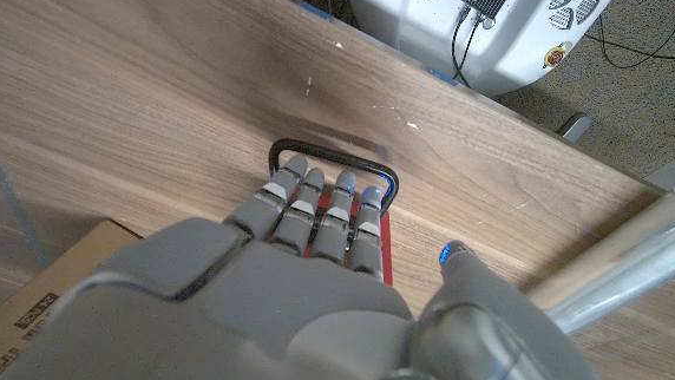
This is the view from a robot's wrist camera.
the point at x=216, y=51 depth from viewpoint:
196 millimetres
distance the point at x=437, y=151 to the point at x=430, y=272:
144 millimetres
the point at x=116, y=194 depth:
299 millimetres
the point at x=351, y=303 observed depth:
69 millimetres
camera range to the point at x=395, y=307:
72 millimetres
depth reading for the point at x=430, y=272:
295 millimetres
